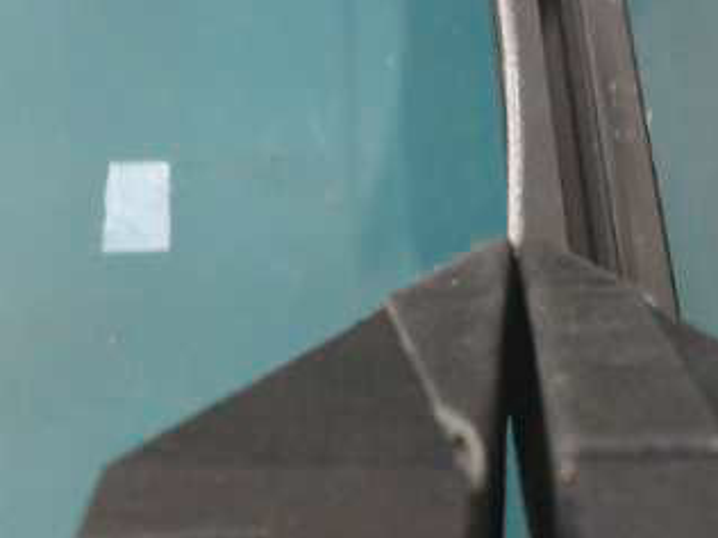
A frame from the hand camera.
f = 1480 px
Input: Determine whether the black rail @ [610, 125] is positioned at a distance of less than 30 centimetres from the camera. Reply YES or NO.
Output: YES
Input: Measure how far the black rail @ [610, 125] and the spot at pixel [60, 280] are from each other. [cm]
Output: 9.3 centimetres
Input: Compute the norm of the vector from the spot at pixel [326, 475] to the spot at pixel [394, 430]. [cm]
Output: 0.9 centimetres
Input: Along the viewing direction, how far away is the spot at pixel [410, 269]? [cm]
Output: 23.7 centimetres
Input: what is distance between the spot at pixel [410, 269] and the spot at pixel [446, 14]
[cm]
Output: 5.4 centimetres
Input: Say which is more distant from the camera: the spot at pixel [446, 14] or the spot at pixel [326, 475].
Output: the spot at pixel [446, 14]
